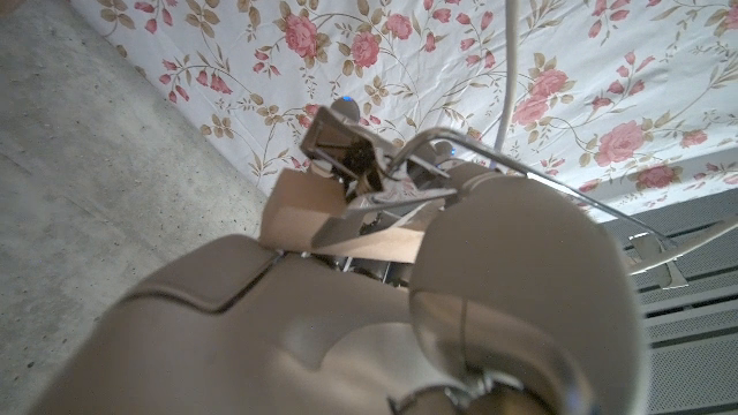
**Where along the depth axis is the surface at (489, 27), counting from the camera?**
41.4 cm

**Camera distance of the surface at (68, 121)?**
40.9 cm

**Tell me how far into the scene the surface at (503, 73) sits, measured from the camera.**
45.4 cm

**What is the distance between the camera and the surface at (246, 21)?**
41.4 cm

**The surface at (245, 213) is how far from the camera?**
71.5 cm

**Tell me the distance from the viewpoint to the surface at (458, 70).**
45.5 cm

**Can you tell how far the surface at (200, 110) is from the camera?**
49.7 cm

